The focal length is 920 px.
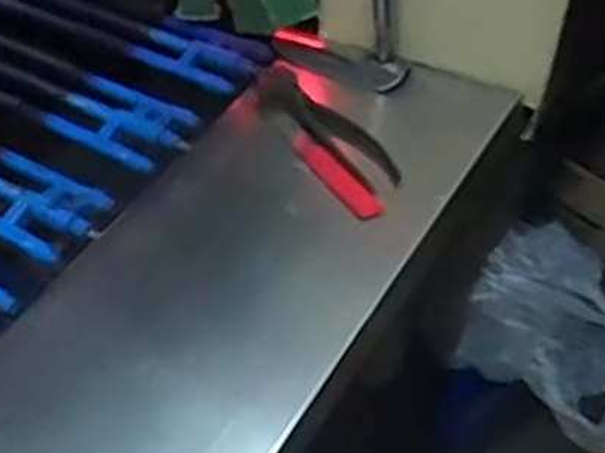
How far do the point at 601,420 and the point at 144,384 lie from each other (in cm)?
65.8

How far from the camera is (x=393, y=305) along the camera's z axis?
114.7cm

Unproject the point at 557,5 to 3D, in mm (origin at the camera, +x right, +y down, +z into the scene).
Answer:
(239, -211, 917)

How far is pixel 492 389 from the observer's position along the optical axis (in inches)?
51.72

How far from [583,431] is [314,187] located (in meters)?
0.49

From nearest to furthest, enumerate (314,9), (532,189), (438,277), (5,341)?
(5,341) → (314,9) → (438,277) → (532,189)

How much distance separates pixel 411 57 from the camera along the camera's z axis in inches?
40.07

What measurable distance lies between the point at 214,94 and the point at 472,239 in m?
0.36

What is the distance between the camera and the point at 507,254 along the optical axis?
3.811 feet

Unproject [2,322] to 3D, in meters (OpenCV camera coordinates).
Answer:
(-0.255, 0.082, 0.759)

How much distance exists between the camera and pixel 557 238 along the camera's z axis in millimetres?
1186

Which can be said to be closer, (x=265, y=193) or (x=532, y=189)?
(x=265, y=193)

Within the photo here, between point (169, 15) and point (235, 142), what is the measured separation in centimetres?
28.4

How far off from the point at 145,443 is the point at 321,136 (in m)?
0.36

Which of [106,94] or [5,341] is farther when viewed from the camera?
[106,94]

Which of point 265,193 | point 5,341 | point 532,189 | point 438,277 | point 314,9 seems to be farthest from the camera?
point 532,189

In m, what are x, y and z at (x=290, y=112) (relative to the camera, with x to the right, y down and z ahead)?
(-0.012, -0.110, 0.891)

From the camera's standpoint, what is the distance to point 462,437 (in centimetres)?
137.6

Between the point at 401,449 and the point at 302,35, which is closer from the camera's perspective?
the point at 302,35

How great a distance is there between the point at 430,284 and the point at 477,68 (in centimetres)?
26.6

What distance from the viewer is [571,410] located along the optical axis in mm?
1132

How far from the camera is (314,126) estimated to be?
0.89 metres

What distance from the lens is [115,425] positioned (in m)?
0.65
